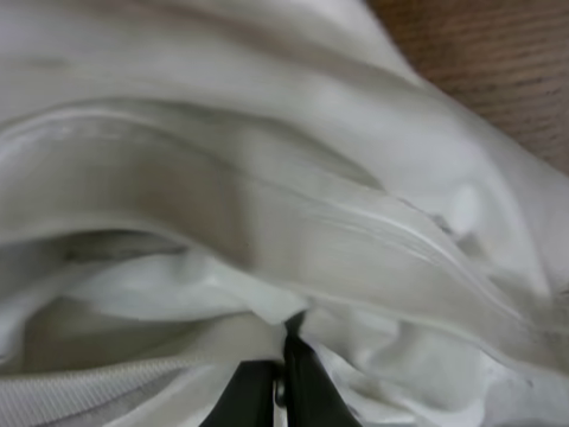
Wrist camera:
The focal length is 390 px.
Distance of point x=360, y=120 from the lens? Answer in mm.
93
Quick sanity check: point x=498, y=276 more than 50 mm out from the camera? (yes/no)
Yes
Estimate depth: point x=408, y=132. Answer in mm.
94
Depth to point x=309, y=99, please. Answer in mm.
92
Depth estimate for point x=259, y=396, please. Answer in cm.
6.3
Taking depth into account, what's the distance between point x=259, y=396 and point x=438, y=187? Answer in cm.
6.8
